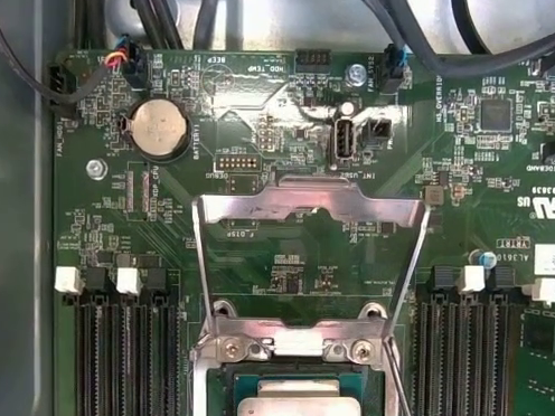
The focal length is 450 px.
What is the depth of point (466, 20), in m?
0.164
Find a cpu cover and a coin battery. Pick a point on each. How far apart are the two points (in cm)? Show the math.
Cpu cover: pixel (304, 200), depth ≈ 16.2 cm
Coin battery: pixel (156, 124), depth ≈ 15.6 cm
Gap in the image plane ≈ 5.9 cm
Depth gap = 16.2 - 15.6 = 0.6 cm
Distance = sqrt(gap in the image plane^2 + depth gap^2) = sqrt(5.9^2 + 0.6^2) = 5.9 cm
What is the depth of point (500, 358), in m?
0.161
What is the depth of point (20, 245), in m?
0.148
